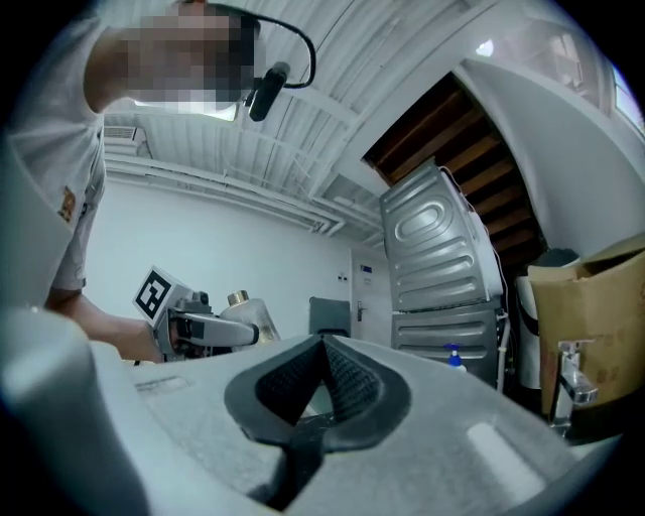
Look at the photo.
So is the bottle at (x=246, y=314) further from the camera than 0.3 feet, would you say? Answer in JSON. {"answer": true}
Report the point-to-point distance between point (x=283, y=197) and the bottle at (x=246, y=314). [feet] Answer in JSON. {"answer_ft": 6.5}
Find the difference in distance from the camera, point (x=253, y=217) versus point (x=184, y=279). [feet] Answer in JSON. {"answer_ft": 2.3}
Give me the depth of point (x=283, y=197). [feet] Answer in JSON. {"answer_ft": 6.2}
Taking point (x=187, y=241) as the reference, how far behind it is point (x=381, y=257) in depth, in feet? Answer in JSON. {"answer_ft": 5.1}
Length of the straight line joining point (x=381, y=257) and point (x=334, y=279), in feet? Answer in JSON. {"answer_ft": 4.3}
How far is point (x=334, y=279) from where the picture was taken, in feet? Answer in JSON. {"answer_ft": 7.8}
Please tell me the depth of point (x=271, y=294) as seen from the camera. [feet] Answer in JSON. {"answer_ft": 6.1}
